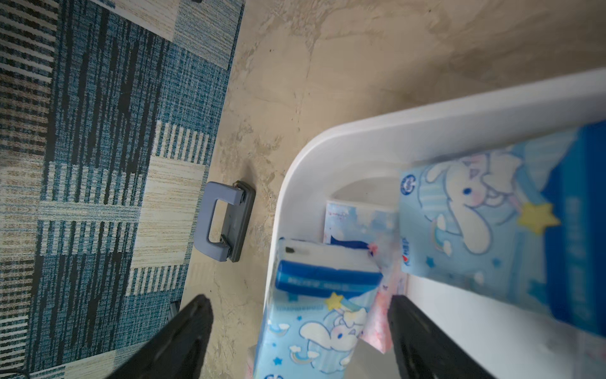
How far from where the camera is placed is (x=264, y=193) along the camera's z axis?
0.935 feet

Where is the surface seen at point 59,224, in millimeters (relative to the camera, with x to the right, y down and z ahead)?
(-450, 64, 398)

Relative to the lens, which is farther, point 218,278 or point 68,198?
point 68,198

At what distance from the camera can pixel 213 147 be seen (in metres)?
0.52

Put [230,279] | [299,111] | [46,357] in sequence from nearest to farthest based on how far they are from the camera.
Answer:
[299,111]
[230,279]
[46,357]

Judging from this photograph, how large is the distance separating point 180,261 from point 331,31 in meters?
0.59

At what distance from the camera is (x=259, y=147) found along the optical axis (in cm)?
30.8

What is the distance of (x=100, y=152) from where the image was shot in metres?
0.40

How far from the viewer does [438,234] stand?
95mm

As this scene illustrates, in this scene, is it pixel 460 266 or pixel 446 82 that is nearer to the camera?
pixel 460 266

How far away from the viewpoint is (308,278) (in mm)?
99

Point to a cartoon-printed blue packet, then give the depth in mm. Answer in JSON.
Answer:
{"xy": [317, 315], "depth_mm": 103}

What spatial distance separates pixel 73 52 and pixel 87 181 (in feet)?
0.68

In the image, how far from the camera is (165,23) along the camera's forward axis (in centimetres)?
40.1

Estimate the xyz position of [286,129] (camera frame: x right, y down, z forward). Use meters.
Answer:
(-0.016, -0.067, 0.264)

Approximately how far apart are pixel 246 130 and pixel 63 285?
484mm

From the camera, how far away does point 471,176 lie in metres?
0.09

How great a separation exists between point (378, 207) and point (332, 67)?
15.0cm
